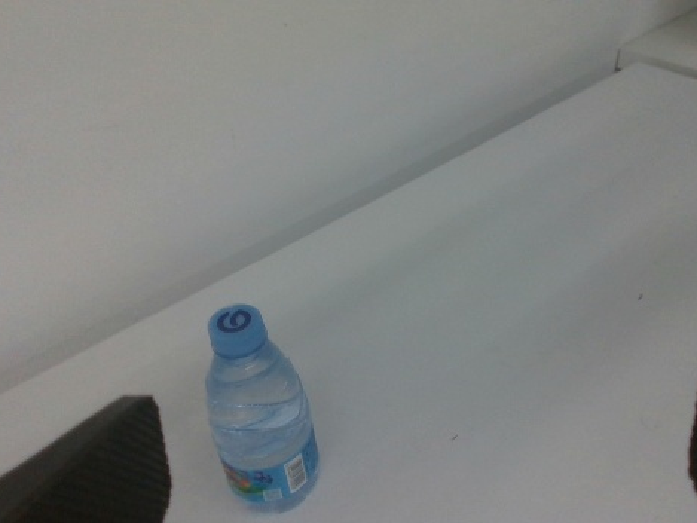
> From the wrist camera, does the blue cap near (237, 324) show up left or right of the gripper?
Left
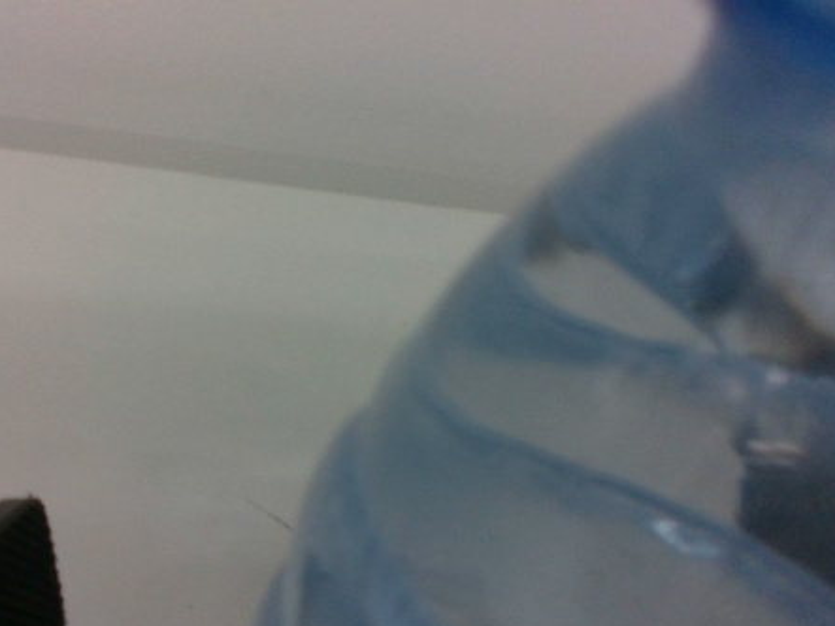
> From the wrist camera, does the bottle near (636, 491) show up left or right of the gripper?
Right
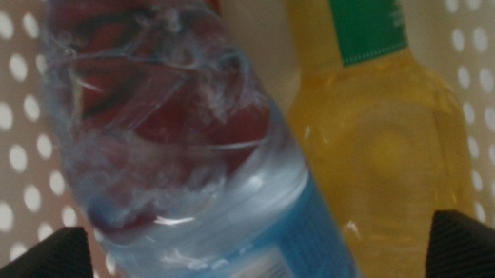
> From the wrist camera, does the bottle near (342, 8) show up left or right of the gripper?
Right
